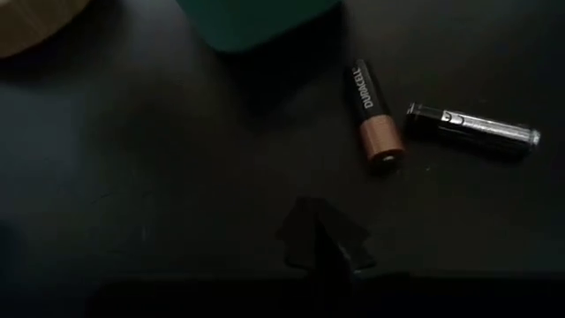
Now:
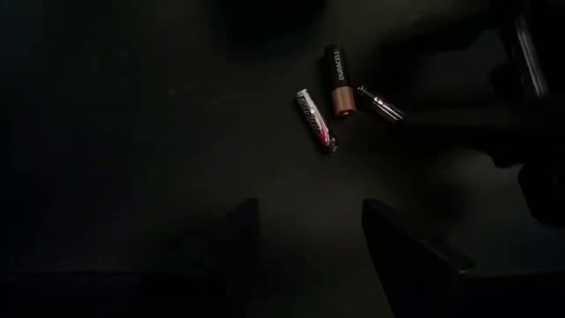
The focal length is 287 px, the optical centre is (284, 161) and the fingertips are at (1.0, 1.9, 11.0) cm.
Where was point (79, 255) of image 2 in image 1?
out of view
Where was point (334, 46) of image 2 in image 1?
[353, 64]
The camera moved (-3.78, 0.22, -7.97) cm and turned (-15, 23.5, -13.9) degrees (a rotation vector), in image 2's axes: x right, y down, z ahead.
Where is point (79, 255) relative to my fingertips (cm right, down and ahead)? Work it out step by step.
Same point in image 1: out of view, so can't triangulate
Estimated depth ~ 14.4 cm
Right of the camera = (x - centre x) * depth / focal length = (79 - 284) * 14.4 / 287 = -10.3 cm
Down from the camera = (y - centre y) * depth / focal length = (255 - 161) * 14.4 / 287 = 4.7 cm
Offset = (right, down, depth) - fingertips = (-10.3, 4.7, 14.4) - (1.0, 1.9, 11.0) = (-11.3, 2.8, 3.4) cm
Is that point where the fingertips would close? no
